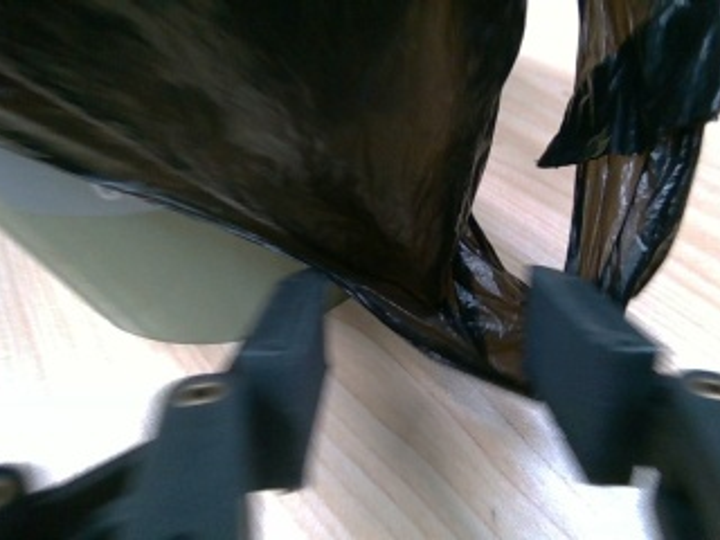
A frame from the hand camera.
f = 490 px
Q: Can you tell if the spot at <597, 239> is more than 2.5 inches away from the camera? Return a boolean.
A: True
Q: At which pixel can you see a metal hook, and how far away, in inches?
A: I can't spot any metal hook.
